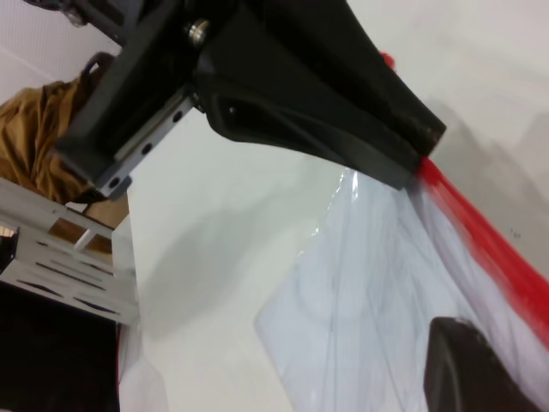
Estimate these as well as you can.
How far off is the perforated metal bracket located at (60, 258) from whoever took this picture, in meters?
About 1.168 meters from the camera.
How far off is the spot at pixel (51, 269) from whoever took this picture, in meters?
About 1.093 meters from the camera.
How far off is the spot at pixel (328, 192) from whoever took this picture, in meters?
About 0.423 meters from the camera.
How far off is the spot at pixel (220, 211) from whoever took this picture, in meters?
About 0.534 meters from the camera.
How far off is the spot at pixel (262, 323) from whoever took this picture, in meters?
About 0.417 meters from the camera.
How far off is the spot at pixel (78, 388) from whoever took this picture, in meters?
About 1.003 meters from the camera.
